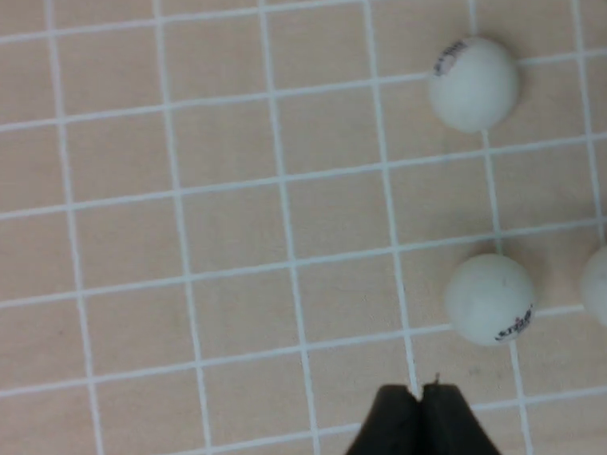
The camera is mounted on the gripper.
the table tennis ball at (475, 80) width (real)	3.7 cm.
the table tennis ball at (475, 80) camera depth	29.7 cm.
